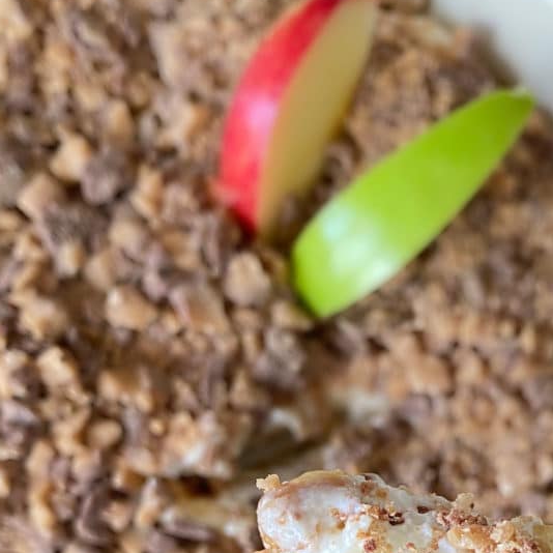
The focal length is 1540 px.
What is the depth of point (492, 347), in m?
0.302
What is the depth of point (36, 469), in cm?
28.6
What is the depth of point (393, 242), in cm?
29.0
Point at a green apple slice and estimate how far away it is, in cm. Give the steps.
Location: (403, 202)
Opposite edges: (301, 295), (528, 93)
Apparent span = sqrt((528 - 301)^2 + (295 - 93)^2) = 304 px
True span: about 5.7 cm
Depth = focal length * true span / apparent span = 1540 * 5.7 / 304 = 28.9 cm
